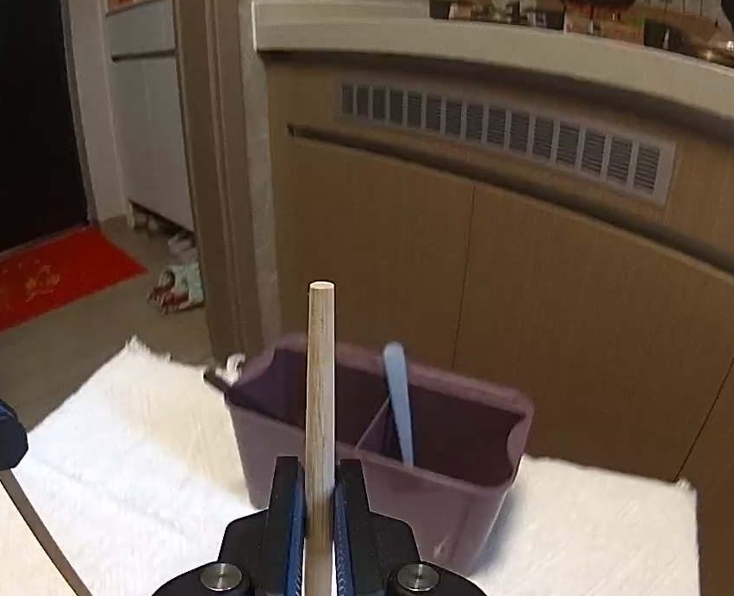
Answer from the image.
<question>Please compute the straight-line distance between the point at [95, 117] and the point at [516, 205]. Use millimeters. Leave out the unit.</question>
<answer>2007</answer>
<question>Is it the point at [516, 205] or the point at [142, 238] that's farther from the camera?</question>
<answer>point at [142, 238]</answer>
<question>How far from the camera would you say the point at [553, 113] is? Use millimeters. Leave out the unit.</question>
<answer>658</answer>
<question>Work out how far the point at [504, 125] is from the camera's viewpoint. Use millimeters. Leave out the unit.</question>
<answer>717</answer>
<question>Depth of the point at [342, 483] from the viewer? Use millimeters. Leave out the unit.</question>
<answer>108</answer>
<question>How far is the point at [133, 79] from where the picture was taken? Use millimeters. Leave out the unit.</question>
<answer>1815</answer>
